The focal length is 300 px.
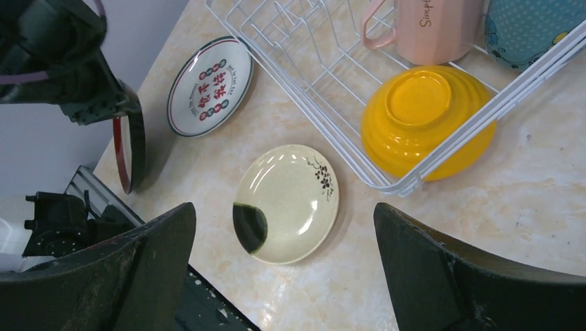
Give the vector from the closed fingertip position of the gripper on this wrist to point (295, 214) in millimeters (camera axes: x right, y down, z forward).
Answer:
(7, 37, 220)

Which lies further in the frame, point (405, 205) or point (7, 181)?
point (7, 181)

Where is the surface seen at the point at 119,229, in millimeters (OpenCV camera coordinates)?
(-290, 104, 493)

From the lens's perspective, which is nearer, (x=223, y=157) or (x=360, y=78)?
(x=360, y=78)

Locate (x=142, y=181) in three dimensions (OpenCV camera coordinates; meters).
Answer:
(-0.285, 0.025, 0.560)

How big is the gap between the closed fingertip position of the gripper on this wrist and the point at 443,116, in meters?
0.177

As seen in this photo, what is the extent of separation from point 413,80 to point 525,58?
95mm

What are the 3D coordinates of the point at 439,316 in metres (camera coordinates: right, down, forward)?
(0.042, 0.043, 0.085)

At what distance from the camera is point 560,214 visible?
0.246 metres

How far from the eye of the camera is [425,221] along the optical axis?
0.973ft

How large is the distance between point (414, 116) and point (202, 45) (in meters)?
0.503

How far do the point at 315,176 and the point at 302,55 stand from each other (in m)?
0.205

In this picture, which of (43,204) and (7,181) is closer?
(43,204)

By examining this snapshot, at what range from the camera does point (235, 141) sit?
1.546 feet

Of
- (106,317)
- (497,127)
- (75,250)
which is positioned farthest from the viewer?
(75,250)

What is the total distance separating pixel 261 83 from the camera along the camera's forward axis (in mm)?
484

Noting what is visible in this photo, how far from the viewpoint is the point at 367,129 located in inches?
12.00

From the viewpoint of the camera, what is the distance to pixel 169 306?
114 millimetres

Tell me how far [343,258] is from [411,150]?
0.138m

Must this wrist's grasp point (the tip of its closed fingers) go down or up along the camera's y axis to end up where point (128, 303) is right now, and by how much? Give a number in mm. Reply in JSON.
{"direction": "down", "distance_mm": 19}

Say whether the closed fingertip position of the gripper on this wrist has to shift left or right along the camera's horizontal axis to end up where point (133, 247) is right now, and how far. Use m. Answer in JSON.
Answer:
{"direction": "left", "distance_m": 0.044}

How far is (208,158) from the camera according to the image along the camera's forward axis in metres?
0.490

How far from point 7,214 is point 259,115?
35.5 cm

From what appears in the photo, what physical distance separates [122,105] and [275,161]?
21.2 centimetres

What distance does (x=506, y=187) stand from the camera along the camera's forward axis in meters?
0.272

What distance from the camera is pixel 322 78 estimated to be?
1.392ft

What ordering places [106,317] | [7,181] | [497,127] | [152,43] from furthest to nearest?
1. [152,43]
2. [7,181]
3. [497,127]
4. [106,317]
